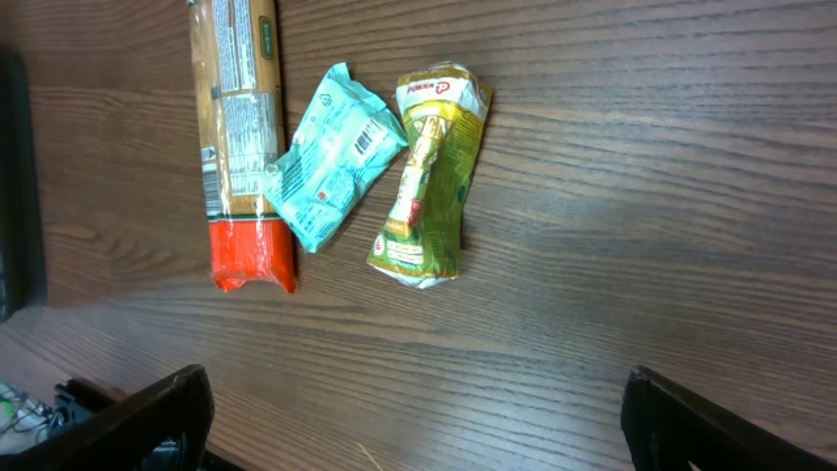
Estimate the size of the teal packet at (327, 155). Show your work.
Physical size: about 11.1 cm
Opposite edges: (280, 213), (376, 97)
Size in pixels = sqrt((376 - 280)^2 + (213 - 97)^2) = 151 px
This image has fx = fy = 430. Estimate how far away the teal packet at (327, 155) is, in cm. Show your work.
Depth = focal length * physical size / size in pixels = 430 * 11.1 / 151 = 31.6 cm
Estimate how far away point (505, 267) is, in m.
0.294
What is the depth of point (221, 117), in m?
0.347
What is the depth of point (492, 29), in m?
0.281
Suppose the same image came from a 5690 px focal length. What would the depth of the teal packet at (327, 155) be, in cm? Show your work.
Depth = focal length * physical size / size in pixels = 5690 * 11.1 / 151 = 418.3 cm
